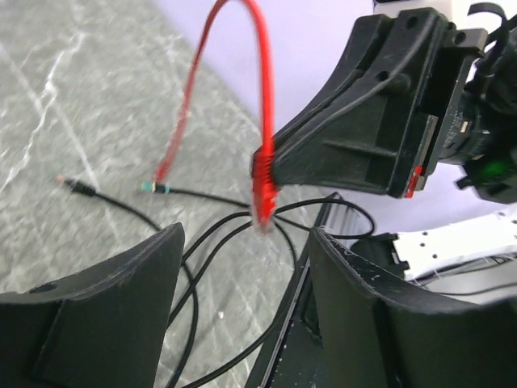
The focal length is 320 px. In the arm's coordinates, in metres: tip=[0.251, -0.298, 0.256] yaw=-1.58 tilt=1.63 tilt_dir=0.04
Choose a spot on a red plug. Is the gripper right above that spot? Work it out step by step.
Red plug: pixel (262, 186)
Going straight down, the gripper lands at: (88, 357)
Offset right in the image ≈ 0.000 m
Offset up in the image ≈ 0.020 m
Image right, in the arm's axes = (cos(yaw), sin(yaw)) = (cos(-1.58), sin(-1.58)) = (-0.009, -1.000)
Image up, in the arm's axes = (-sin(yaw), cos(yaw)) = (1.000, -0.009)
Move = offset right · image right + offset up · image up = 0.000 · (-0.009, -1.000) + 0.020 · (1.000, -0.009) = (0.020, 0.000) m
Goal = tip + move = (0.251, -0.298) + (0.020, 0.000) = (0.271, -0.298) m
Distance to move = √(0.020² + 0.000²) = 0.02000 m
Lined up (within 0.02 m)? 0.02000 ≥ 0.02, so no
